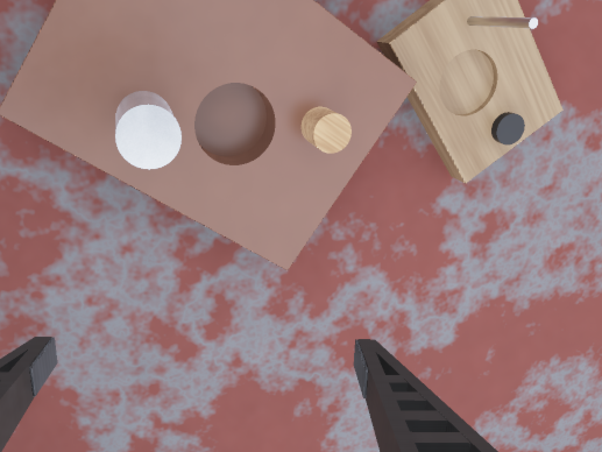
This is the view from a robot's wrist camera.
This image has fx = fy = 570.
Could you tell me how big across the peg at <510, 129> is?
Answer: around 2.2 centimeters
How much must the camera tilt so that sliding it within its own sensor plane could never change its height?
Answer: around 27°
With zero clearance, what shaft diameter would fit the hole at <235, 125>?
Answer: around 4.9 centimeters
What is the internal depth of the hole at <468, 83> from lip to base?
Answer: around 0.5 centimeters
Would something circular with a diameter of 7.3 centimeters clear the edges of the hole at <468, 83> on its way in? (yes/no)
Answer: no
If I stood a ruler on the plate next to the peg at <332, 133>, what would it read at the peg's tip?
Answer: around 2.5 centimeters
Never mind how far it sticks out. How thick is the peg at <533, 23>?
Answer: around 0.6 centimeters
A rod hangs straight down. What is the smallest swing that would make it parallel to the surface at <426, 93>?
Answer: around 89°
